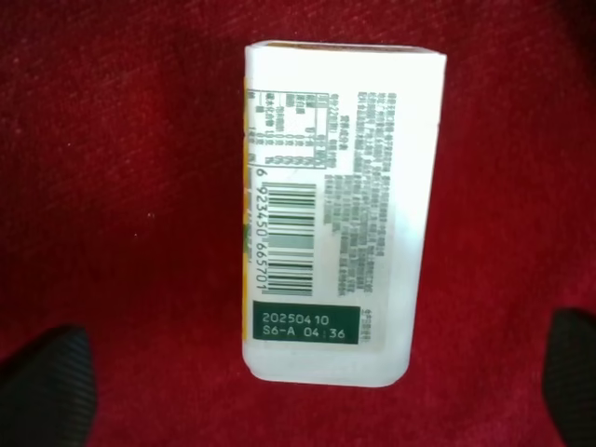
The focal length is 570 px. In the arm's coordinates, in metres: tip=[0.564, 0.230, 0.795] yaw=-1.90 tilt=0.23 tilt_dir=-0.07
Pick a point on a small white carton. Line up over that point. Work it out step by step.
Small white carton: pixel (334, 223)
Where the gripper would land: (319, 337)
Error right in the picture ≈ 0.005 m
Error up in the picture ≈ 0.027 m
Picture right, in the arm's axes = (cos(yaw), sin(yaw)) = (cos(-1.90), sin(-1.90)) = (-0.323, -0.946)
Picture up, in the arm's axes = (-sin(yaw), cos(yaw)) = (0.946, -0.323)
Move = error right * picture right + error up * picture up = 0.005 * (-0.323, -0.946) + 0.027 * (0.946, -0.323) = (0.024, -0.013) m
New position = tip + move = (0.564, 0.230) + (0.024, -0.013) = (0.588, 0.217) m
Length of the move = sqrt(0.024^2 + (-0.013)^2) = 0.027 m
Lined up before moving (within 0.02 m)? 0.027 >= 0.02, so no
